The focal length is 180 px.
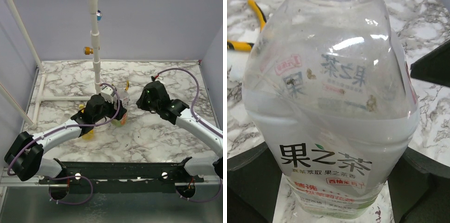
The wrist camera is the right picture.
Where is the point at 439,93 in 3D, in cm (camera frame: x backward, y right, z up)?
(-41.5, 23.5, 4.3)

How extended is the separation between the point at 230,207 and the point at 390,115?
0.073m

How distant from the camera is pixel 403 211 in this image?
96 mm

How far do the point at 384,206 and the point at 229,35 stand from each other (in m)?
0.389

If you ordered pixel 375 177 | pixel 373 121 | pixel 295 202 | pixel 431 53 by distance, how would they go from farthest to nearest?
pixel 295 202 > pixel 431 53 > pixel 375 177 > pixel 373 121

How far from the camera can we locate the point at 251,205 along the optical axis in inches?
3.41

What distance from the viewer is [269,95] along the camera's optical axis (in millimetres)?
73

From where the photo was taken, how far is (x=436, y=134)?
14.78 inches

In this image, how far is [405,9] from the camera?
1.559 feet

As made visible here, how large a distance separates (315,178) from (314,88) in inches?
2.45

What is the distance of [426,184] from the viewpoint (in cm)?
7.0

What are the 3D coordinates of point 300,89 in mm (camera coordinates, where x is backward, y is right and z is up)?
(-72, -15, 8)

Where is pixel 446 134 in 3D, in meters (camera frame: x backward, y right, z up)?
(-0.383, 0.231, -0.048)

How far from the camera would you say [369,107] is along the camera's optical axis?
6.9 centimetres

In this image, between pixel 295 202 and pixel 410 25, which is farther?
pixel 410 25

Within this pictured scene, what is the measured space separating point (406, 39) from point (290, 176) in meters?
0.436

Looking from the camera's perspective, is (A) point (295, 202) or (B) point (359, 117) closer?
(B) point (359, 117)

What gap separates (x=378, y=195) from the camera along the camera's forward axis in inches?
11.86

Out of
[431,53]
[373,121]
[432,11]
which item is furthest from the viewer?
[432,11]

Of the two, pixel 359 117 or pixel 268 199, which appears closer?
pixel 359 117

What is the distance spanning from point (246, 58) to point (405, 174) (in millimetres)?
314

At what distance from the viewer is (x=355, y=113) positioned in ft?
0.226

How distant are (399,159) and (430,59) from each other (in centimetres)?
8.1
